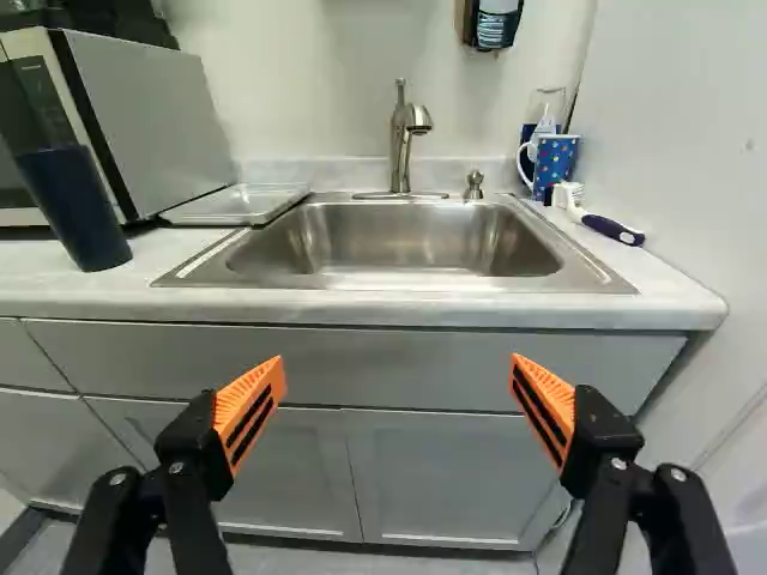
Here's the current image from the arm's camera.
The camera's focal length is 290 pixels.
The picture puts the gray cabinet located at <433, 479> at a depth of 56.8 cm.
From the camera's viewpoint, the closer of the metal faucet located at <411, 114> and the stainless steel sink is the metal faucet.
